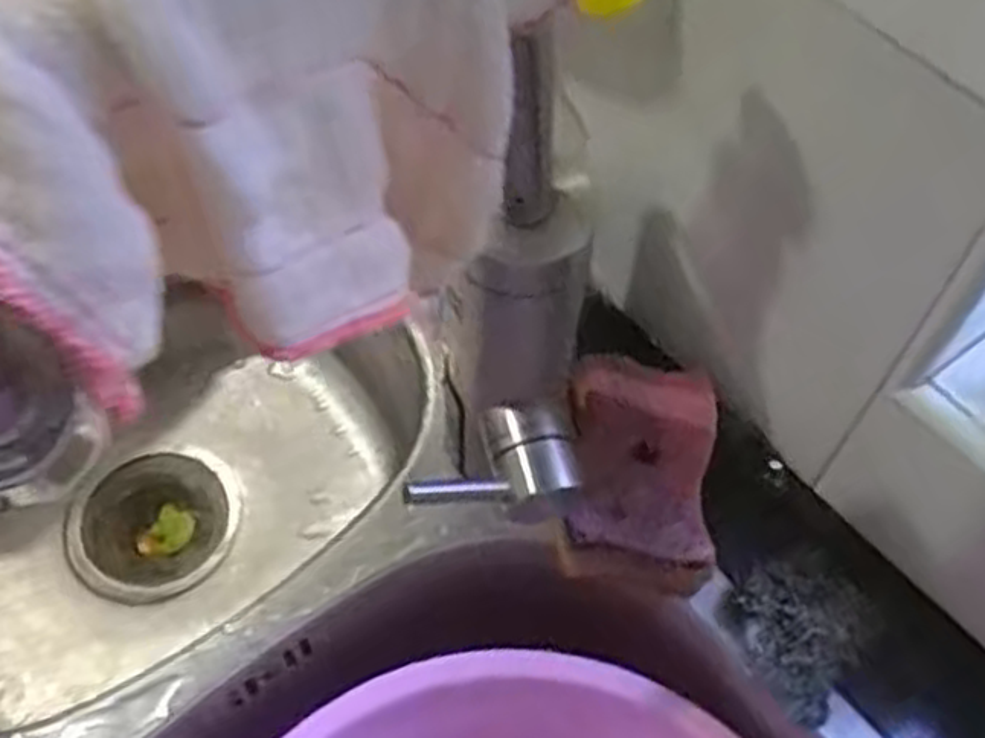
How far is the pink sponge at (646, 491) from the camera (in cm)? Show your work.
Edges: (630, 358), (630, 582)
Real size ≈ 11.4 cm
Size in pixels = 582 - 358 = 224 px
Focal length ≈ 1040 px
Distance = focal length · real size / size in pixels = 1040 · 11.4 / 224 = 52.9 cm
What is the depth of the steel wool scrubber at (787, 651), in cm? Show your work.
Edges: (723, 593), (828, 723)
Real size ≈ 8.1 cm
Size in pixels = √((828 - 723)² + (723 - 593)²) = 167 px
Distance = focal length · real size / size in pixels = 1040 · 8.1 / 167 = 50.4 cm
